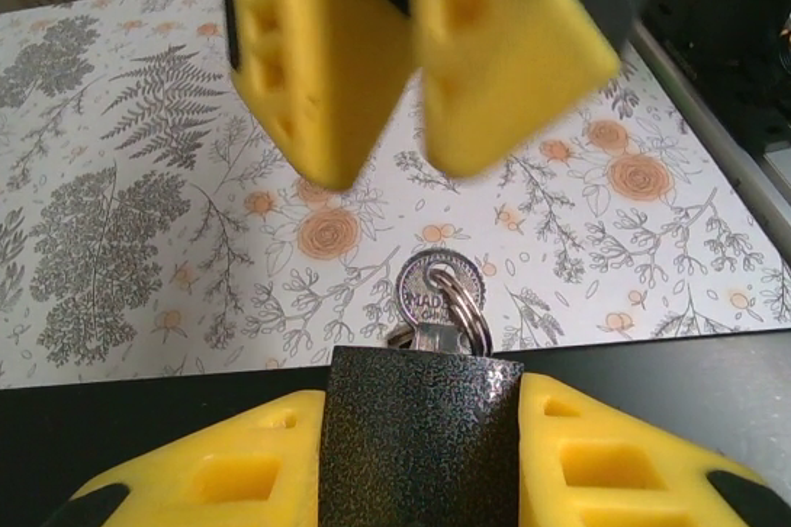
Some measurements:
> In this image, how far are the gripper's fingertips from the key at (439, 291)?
2 cm.
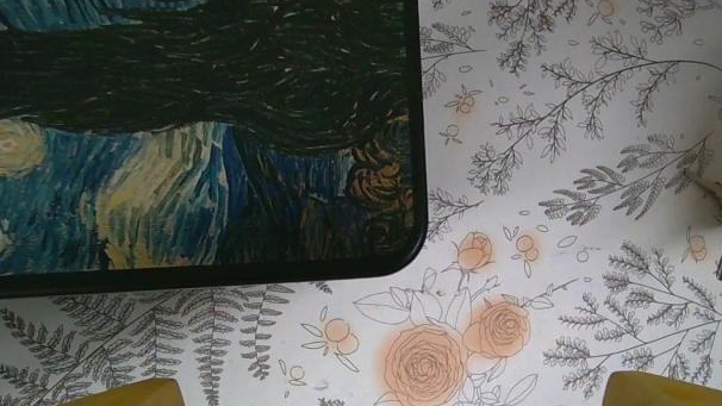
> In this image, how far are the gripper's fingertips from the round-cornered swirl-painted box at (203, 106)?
8 cm.
